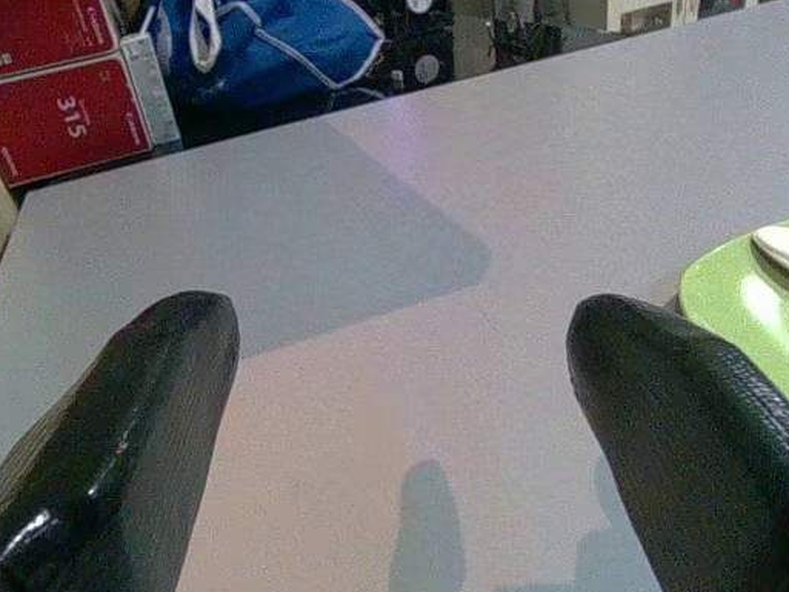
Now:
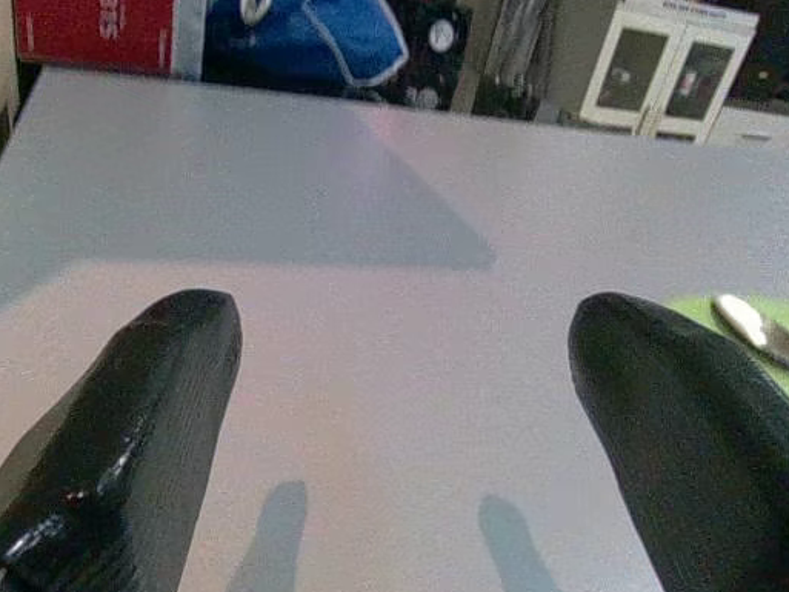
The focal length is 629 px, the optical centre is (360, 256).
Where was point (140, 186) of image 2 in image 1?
[111, 304]
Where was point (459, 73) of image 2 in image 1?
[452, 26]
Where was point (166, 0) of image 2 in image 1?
[120, 81]
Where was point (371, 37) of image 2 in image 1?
[338, 34]
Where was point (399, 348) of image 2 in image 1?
[375, 428]
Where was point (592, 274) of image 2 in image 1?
[605, 243]
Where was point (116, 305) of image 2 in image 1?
hidden
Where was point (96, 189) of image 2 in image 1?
[66, 325]
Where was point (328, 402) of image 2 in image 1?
[293, 532]
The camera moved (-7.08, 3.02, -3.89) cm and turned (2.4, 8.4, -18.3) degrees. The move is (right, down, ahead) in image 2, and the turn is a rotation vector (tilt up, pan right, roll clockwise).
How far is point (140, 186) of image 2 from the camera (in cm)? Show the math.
Match in image 1: (111, 304)
Lens distortion: small
Corrected for the turn = (111, 304) rotated by (-2.4, -8.4, 18.3) degrees = (-9, 232)
Disparity in x = -9 - 140 = -149 px
Pixels from centre = -9 - 360 = -369 px
Depth = (focal length × move right - pixels from centre × move ahead) / disparity = (629 × (-7.08) - (-369) × (-3.89)) / (-149) = (-4453.32 - 1435.41) / (-149) = -5888.73 / (-149) = 39.5 cm
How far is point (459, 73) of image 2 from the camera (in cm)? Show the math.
Match in image 1: (452, 26)
Lens distortion: small
Corrected for the turn = (452, 26) rotated by (-2.4, -8.4, 18.3) degrees = (421, 84)
Disparity in x = 421 - 459 = -38 px
Pixels from centre = 421 - 360 = 61 px
Depth = (focal length × move right - pixels from centre × move ahead) / disparity = (629 × (-7.08) - 61 × (-3.89)) / (-38) = (-4453.32 - (-237.29)) / (-38) = -4216.03 / (-38) = 110.9 cm
